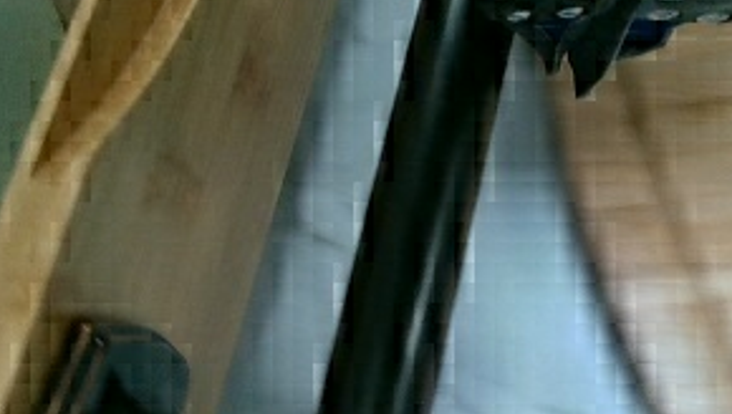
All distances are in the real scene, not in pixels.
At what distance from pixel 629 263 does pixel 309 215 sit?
9.4 cm

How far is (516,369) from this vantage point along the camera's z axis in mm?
212

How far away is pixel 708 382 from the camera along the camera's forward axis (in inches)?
7.94

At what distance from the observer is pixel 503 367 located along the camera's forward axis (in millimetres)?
213

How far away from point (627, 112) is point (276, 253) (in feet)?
0.368

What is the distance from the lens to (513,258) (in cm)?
22.0

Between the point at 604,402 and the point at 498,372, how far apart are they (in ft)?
0.096

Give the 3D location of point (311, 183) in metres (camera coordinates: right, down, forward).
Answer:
(-0.016, -0.007, 0.239)

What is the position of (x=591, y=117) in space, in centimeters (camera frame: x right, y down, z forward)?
(6.7, -2.7, 22.7)

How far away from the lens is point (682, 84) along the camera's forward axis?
0.226 metres

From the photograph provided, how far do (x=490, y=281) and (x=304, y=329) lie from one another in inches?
2.20

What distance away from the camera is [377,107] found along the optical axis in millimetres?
243

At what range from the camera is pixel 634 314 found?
21.0cm

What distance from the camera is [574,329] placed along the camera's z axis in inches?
8.33

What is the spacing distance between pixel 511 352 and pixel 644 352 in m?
0.036

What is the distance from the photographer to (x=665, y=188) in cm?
21.8

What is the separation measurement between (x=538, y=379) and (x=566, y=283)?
0.091 ft

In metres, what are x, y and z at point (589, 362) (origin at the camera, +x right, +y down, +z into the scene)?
(0.061, 0.042, 0.208)
